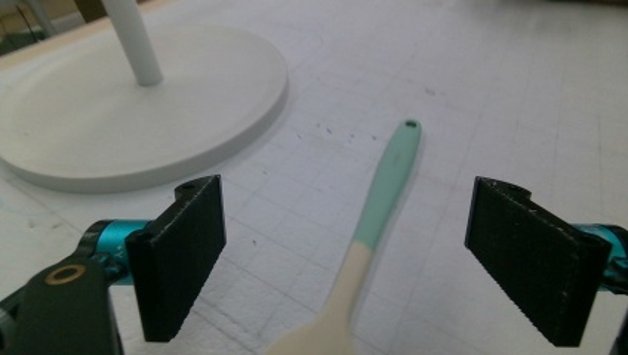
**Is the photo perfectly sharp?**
Not quite; it's slightly soft and grainy.

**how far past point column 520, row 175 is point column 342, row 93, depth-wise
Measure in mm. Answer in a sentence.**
The distance from the camera to point column 342, row 93 exceeds that to point column 520, row 175 by 62 mm.

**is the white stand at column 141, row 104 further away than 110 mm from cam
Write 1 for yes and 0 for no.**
1

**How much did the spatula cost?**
I can't tell its price from the photo.

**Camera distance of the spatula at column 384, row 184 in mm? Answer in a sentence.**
Judging by eye, the spatula at column 384, row 184 is 185 mm from the camera.

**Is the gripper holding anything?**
No, it's open and empty.

